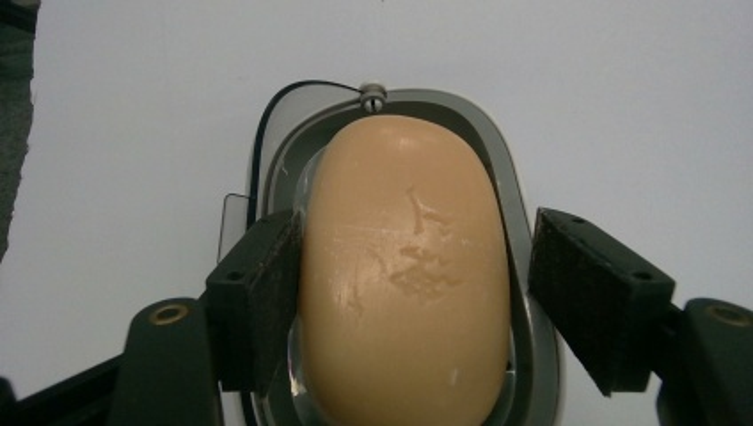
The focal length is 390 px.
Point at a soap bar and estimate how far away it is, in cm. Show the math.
Pixel: (404, 293)
Edges: (302, 270), (507, 270)
Apparent size = 507 - 302 = 205 px
Real size ~ 4.4 cm
Distance from the camera = focal length * real size / apparent size = 390 * 4.4 / 205 = 8.4 cm
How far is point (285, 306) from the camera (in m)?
0.081
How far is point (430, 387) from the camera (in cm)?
7.3
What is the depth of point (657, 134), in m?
0.190
